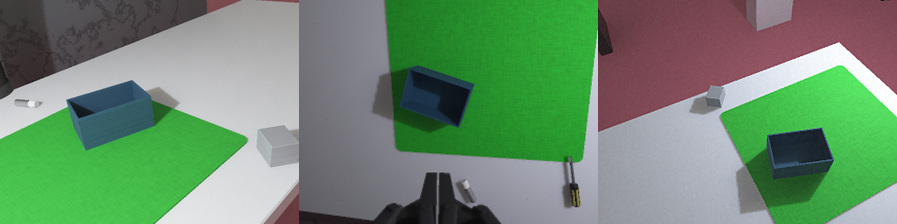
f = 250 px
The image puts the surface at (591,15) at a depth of 16.1 in.
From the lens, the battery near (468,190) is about 20.6 in away.
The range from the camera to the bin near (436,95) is 19.3 in.
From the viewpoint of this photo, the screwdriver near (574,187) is 18.8 in away.
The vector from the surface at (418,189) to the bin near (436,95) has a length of 8.8 in.
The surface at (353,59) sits 20.0 in from the camera.
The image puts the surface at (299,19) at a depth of 19.9 in.
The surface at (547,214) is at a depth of 20.5 in.
